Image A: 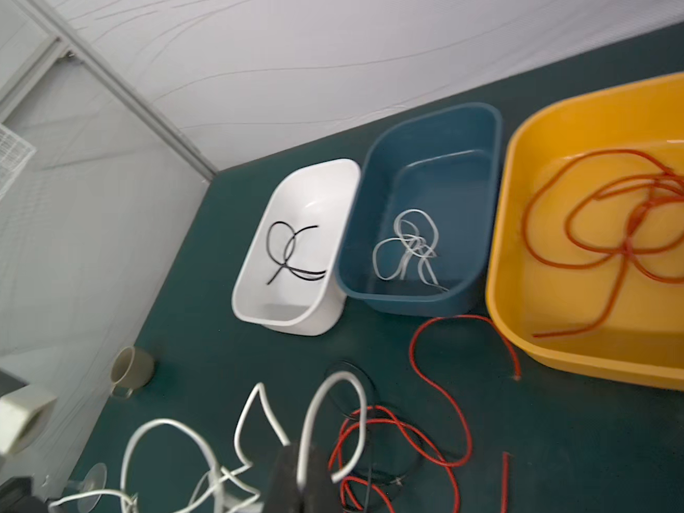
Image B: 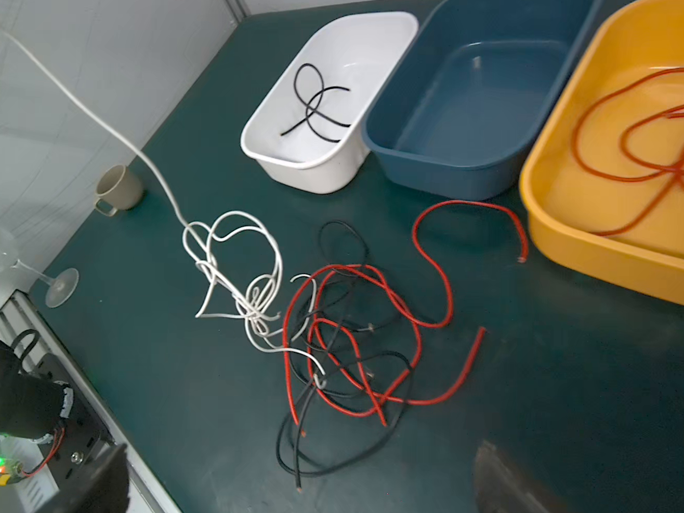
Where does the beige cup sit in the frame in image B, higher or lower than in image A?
higher
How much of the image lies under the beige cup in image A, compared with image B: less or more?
less
